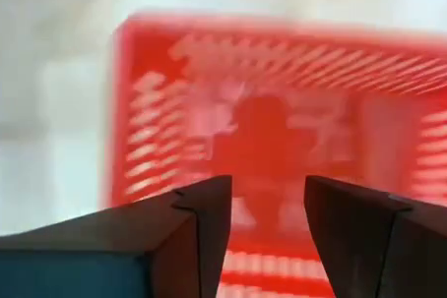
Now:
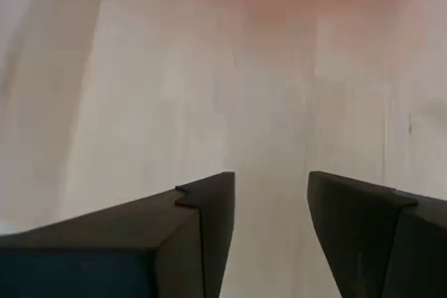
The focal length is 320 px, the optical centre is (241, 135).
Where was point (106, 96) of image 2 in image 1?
out of view
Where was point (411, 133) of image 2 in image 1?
out of view
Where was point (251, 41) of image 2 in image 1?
out of view
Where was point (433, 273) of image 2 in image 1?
on the gripper
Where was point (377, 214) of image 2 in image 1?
on the gripper
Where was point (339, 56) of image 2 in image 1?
out of view
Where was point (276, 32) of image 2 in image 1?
out of view
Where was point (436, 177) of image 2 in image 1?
out of view
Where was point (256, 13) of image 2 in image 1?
out of view
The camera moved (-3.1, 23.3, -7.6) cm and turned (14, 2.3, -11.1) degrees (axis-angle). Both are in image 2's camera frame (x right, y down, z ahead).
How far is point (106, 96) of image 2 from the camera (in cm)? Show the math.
Same point in image 1: out of view, so can't triangulate
Depth by eye ≈ 20.8 cm
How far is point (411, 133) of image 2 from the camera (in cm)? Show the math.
Same point in image 1: out of view, so can't triangulate
Depth by eye ≈ 20.0 cm
